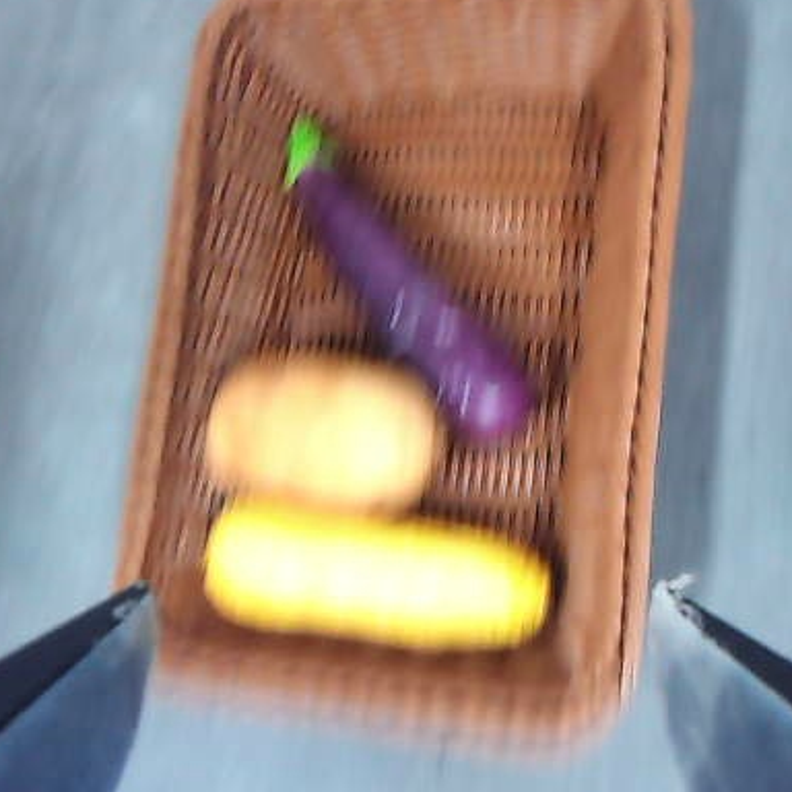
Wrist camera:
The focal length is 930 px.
Looking through the camera, the basket at (642, 248) is about 13 inches away.
Relative to where the gripper currently aims, the basket at (642, 248) lies 3 inches right and 1 inch up.
